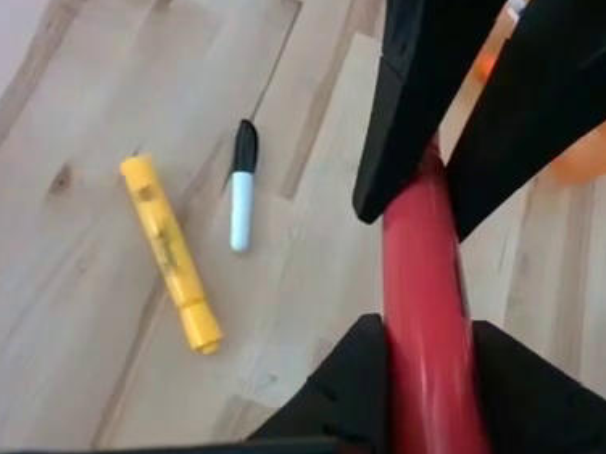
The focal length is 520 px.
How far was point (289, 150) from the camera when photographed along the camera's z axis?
14.39 inches

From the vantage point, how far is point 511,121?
0.110 meters

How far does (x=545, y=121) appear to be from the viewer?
10.3cm

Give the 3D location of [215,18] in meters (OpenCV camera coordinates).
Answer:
(-0.058, -0.144, 0.380)

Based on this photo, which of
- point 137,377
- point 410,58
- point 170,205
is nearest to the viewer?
point 410,58

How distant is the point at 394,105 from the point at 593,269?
1.253 ft

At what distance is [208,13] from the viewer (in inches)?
14.94

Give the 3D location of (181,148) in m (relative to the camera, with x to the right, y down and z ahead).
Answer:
(-0.074, -0.049, 0.347)

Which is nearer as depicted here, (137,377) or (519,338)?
(137,377)

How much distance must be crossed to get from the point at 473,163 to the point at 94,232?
0.256 meters

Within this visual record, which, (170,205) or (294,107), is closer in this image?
(170,205)

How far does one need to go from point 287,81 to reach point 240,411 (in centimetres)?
22.4

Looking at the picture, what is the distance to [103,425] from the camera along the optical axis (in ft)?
0.955

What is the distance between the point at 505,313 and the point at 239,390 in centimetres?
20.0

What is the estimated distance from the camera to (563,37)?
0.350ft

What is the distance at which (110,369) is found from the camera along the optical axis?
11.80 inches

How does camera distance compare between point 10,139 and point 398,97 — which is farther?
point 10,139

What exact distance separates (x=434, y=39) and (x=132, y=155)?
0.896 feet

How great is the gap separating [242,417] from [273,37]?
0.260 metres

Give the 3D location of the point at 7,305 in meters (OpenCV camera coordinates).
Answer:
(-0.152, 0.041, 0.297)

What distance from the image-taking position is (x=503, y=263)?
38.5cm

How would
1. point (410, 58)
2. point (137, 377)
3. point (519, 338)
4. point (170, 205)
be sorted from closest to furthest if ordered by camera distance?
point (410, 58) < point (137, 377) < point (170, 205) < point (519, 338)

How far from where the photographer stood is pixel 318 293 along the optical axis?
1.120ft
